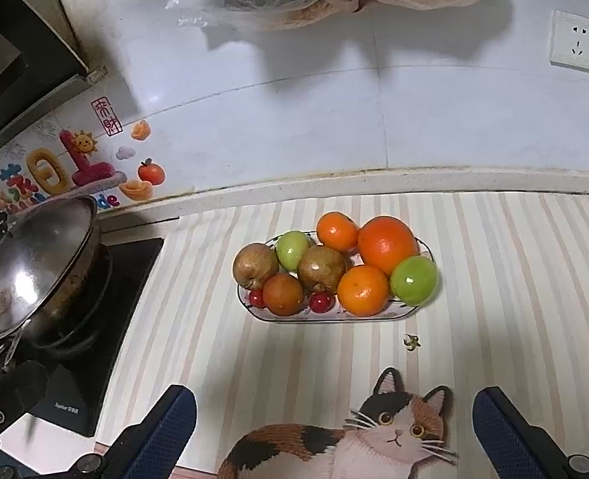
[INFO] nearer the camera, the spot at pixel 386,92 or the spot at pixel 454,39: The spot at pixel 454,39.
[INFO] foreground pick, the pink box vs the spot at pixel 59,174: Not visible.
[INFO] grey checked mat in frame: No.
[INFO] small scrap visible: Yes.
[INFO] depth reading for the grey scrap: Not in frame.
